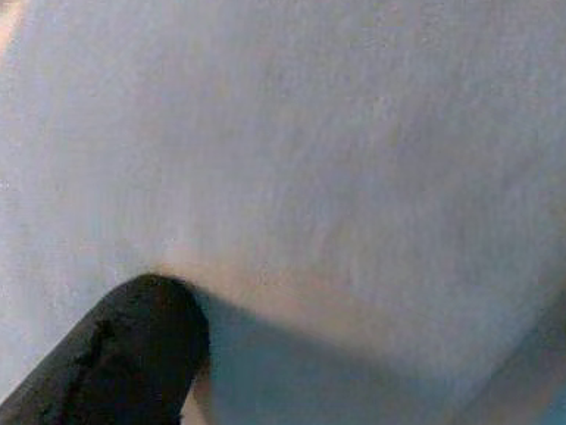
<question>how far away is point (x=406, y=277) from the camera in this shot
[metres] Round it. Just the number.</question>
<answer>0.08</answer>
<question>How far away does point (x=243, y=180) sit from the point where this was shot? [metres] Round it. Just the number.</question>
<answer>0.09</answer>
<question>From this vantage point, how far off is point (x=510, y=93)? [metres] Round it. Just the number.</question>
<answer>0.07</answer>
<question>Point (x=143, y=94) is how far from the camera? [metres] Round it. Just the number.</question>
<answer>0.10</answer>
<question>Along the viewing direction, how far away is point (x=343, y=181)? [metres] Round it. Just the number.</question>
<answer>0.08</answer>
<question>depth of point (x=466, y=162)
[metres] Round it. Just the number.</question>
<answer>0.08</answer>
